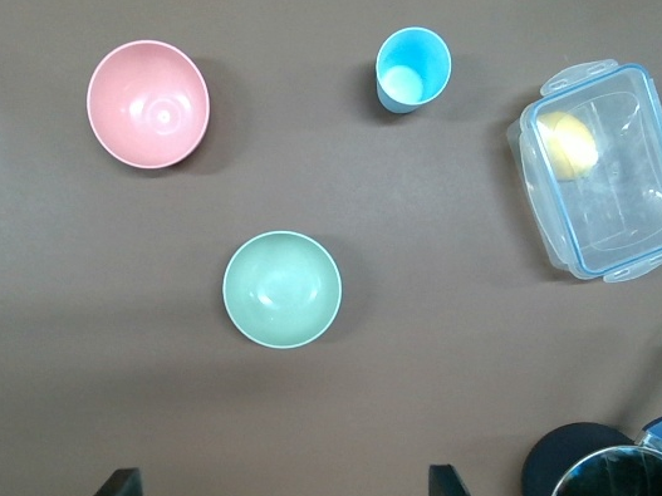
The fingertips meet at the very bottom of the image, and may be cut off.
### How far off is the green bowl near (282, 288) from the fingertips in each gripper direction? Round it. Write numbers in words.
one inch left; one inch up; eighteen inches forward

